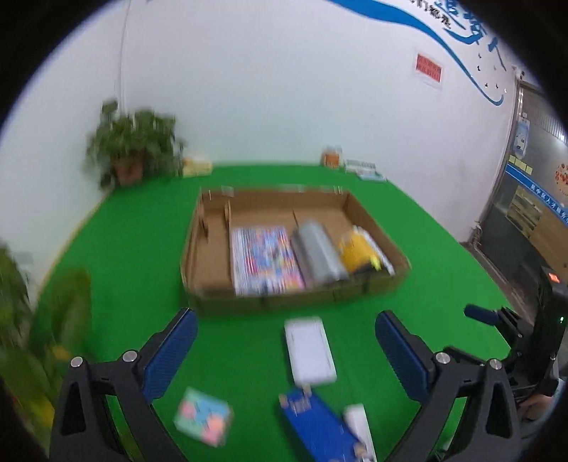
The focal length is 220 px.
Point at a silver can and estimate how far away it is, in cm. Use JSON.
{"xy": [320, 254], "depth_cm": 39.7}
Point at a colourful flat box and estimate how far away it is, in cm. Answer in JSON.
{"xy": [265, 259], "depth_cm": 42.2}
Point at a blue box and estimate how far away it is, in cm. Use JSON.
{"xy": [316, 426], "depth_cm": 20.2}
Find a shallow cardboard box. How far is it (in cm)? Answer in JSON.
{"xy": [295, 302], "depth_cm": 36.1}
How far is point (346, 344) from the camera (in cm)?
34.2
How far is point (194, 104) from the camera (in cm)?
76.1
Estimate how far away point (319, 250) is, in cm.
40.5
